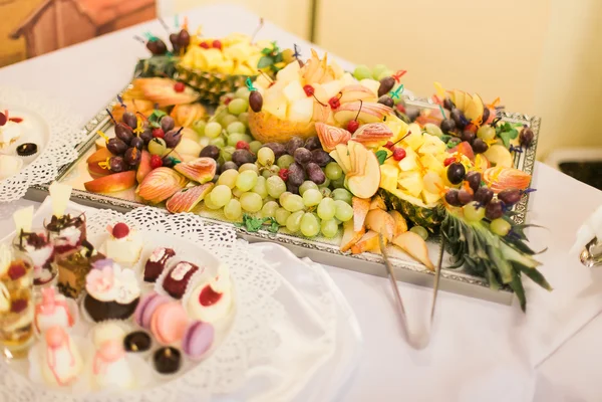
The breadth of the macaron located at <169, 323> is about 42 mm.
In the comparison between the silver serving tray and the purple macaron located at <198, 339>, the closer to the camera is the purple macaron.
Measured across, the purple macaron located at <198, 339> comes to 35 mm.
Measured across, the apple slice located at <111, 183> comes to 20 mm.
